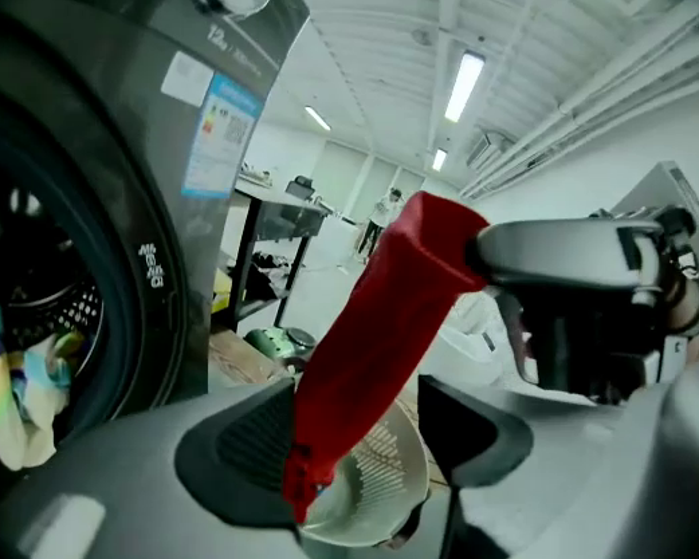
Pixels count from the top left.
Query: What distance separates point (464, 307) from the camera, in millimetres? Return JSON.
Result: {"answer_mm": 1984}
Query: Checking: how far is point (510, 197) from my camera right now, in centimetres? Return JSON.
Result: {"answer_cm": 244.2}
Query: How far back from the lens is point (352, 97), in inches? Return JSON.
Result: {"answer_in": 111.3}
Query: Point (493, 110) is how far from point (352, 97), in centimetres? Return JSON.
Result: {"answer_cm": 236.8}
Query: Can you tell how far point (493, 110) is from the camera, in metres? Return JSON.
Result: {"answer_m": 1.662}
